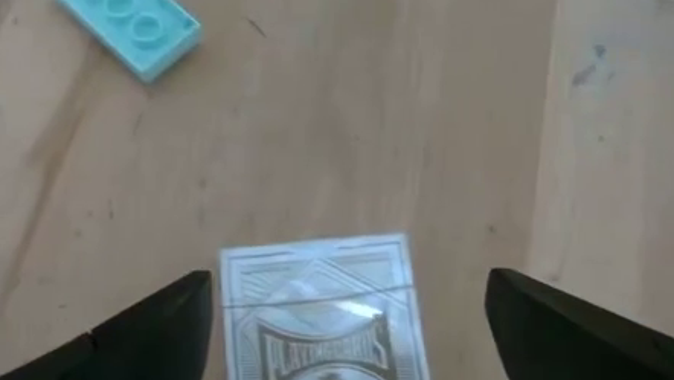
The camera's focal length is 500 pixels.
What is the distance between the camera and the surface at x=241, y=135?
Approx. 19.9 cm
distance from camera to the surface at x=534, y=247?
Approx. 20.1 cm
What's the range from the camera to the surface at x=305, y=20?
Approx. 22.0 cm
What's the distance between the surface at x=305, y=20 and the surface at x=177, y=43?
Approx. 5.8 cm
